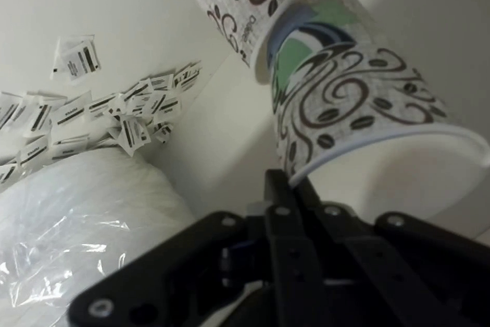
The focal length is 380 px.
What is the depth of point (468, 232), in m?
0.342
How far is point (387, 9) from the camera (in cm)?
35.4
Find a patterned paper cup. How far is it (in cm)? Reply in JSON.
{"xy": [372, 137], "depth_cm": 12.9}
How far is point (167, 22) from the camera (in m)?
0.325
